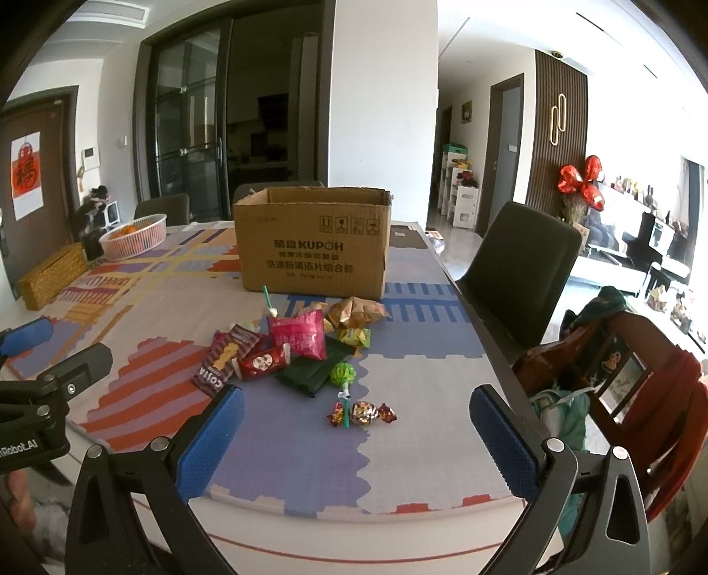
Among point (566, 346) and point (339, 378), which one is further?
point (566, 346)

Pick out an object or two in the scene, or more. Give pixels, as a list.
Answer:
- red balloon bouquet (582, 182)

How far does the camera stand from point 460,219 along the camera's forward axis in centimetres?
346.7

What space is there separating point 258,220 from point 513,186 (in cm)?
281.3

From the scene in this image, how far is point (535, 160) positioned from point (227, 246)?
8.469ft

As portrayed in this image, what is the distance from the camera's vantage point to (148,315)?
361 mm

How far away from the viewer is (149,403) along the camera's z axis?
22.5cm

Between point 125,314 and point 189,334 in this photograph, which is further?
point 125,314

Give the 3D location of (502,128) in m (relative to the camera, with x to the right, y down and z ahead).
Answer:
(1.875, -2.292, 2.625)

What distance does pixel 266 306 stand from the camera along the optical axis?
40.1 cm

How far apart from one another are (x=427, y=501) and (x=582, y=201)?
2.846 m

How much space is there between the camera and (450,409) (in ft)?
0.826

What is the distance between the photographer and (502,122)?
258.7 cm

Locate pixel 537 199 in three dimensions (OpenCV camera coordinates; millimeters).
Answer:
(1701, -995, 2041)

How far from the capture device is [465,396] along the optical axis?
0.872ft

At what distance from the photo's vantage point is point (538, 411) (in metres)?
0.405

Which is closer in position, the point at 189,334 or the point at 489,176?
the point at 189,334

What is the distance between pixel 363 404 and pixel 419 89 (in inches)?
63.30
